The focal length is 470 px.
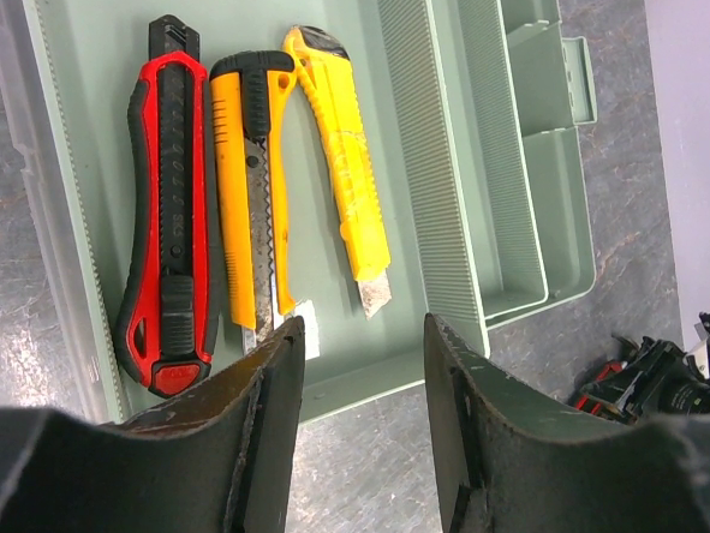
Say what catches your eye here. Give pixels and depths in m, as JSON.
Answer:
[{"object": "yellow knife", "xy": [340, 157], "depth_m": 0.232}, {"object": "red-and-black tray knife", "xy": [165, 207], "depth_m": 0.195}, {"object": "orange knife", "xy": [237, 193], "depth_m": 0.206}]

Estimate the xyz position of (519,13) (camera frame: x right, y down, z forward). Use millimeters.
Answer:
(165, -253, 462)

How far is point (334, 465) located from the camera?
450 millimetres

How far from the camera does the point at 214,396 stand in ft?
0.280

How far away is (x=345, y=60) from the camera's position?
0.233 m

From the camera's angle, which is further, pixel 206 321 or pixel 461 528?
pixel 206 321

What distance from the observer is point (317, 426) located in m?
0.444

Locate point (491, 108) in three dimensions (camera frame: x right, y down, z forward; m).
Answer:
(0.104, -0.119, 0.352)

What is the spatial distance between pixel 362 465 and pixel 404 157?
32.8 cm

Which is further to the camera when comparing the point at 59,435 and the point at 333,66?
the point at 333,66

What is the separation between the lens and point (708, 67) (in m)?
0.668

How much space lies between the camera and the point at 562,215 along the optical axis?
47.5 cm

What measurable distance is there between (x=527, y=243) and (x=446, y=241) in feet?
0.447

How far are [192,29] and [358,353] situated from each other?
17.0 centimetres

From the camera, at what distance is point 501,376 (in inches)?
3.72

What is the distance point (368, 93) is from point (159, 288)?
0.147 metres

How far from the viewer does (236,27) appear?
0.719 feet

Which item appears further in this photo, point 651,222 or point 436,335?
point 651,222
